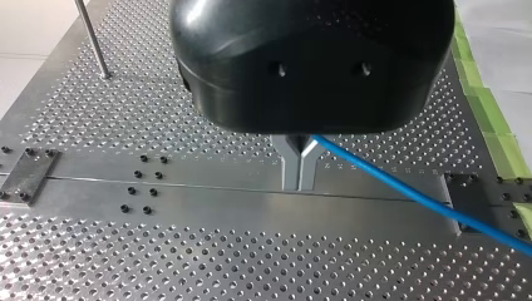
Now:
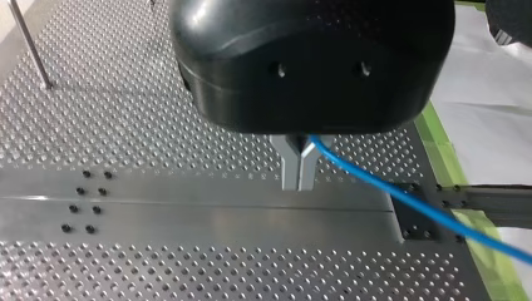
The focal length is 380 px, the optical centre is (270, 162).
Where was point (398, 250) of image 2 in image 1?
[455, 242]
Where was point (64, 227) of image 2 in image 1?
[123, 207]
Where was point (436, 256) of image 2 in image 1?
[495, 250]
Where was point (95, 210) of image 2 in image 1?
[153, 192]
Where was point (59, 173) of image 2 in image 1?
[118, 157]
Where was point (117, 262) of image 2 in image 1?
[172, 242]
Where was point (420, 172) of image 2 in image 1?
[479, 163]
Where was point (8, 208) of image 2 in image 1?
[72, 189]
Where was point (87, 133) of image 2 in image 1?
[143, 120]
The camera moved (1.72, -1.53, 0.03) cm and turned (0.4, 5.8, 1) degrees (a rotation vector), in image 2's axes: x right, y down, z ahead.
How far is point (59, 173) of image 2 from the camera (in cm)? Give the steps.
In image 1: (118, 157)
Lens distortion: small
Without the rotation = (118, 157) rotated by (-0.4, -5.8, -1) degrees = (71, 163)
Parallax in x = 71 - 59 = 12 px
Pixels from centre = 71 - 270 = -199 px
Depth = (focal length · move right - pixels from centre · move ahead) / parallax = (380 · 1.72 - (-199) · 0.03) / 12 = (653.6 - (-5.97)) / 12 = 659.57 / 12 = 55.0 cm
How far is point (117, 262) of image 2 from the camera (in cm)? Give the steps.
In image 1: (172, 242)
Lens distortion: small
Without the rotation = (172, 242) rotated by (-0.4, -5.8, -1) degrees = (131, 249)
Parallax in x = 131 - 117 = 14 px
Pixels from centre = 131 - 270 = -139 px
Depth = (focal length · move right - pixels from centre · move ahead) / parallax = (380 · 1.72 - (-139) · 0.03) / 14 = (653.6 - (-4.17)) / 14 = 657.77 / 14 = 47.0 cm
